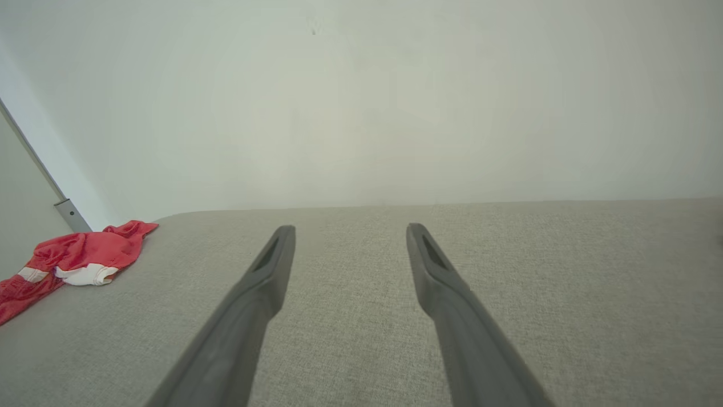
is the garment near [69, 260] further away than 20 centimeters from cam
Return a boolean.
true
How far away does point [383, 391] sit from the point where this was shot in cm? Number only.
15.0
What distance is the white wall near [361, 113] from the camera at in cm? Number only.
49.7
Which sits further from the lens, point [365, 18] or point [361, 142]?
point [361, 142]
